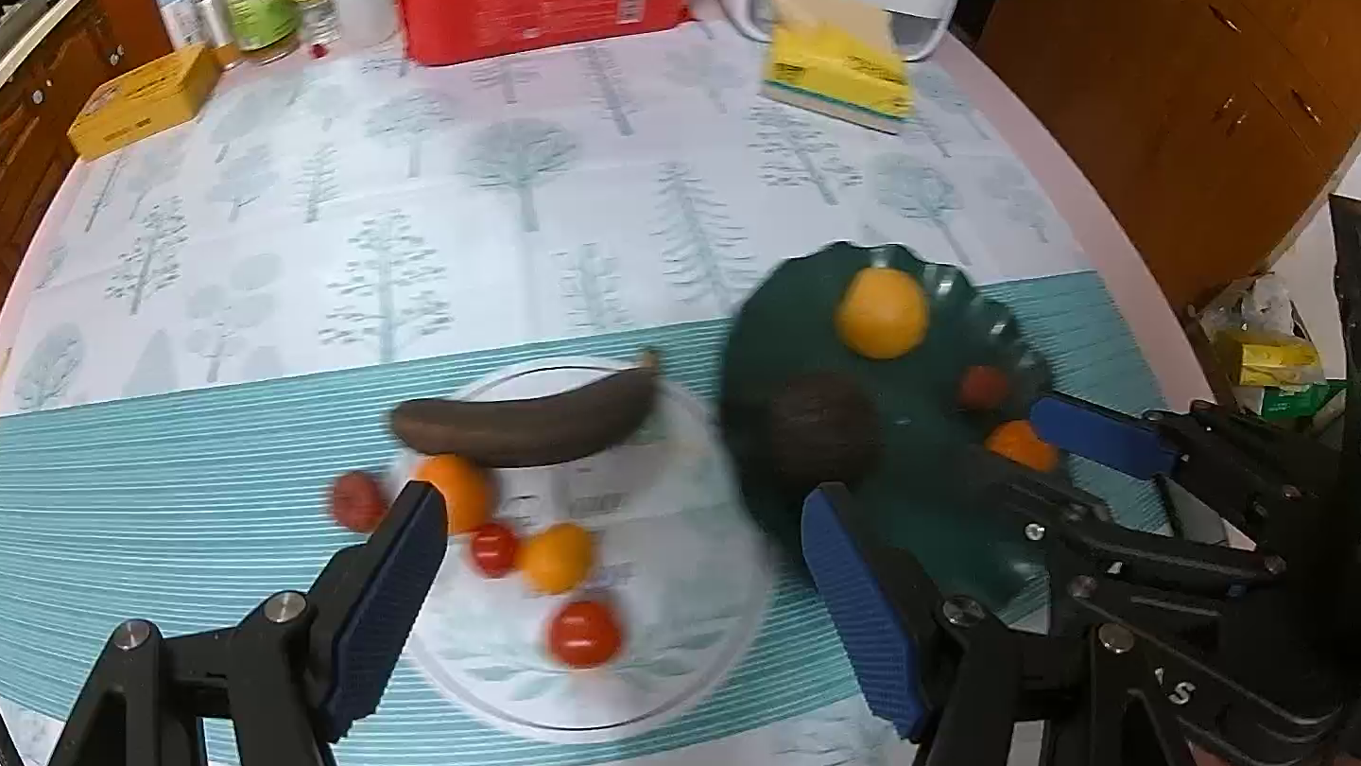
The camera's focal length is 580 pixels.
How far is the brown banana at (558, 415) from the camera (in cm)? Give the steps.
Real size ≈ 12.9 cm
Opposite edges: (411, 447), (656, 395)
Apparent size = sqrt((656 - 411)^2 + (447 - 395)^2) = 250 px
Depth = focal length * real size / apparent size = 580 * 12.9 / 250 = 29.9 cm
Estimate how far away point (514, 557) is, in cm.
25.2
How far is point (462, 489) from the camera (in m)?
0.254
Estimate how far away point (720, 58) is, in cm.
51.8
